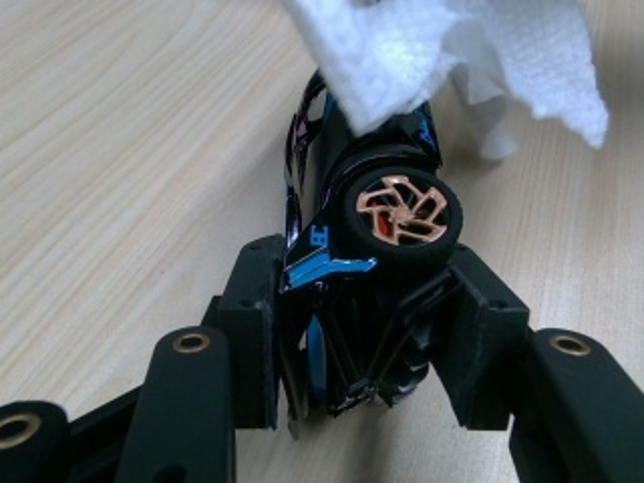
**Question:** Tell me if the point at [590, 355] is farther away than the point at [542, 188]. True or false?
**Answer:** False.

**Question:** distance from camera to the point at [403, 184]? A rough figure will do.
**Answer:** 8 cm from the camera.

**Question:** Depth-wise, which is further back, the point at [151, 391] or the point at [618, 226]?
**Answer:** The point at [618, 226] sits farther back.

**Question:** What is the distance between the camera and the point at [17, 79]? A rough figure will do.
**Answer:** 22 cm, roughly.

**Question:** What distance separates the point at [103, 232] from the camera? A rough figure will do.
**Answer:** Depth: 16 cm.

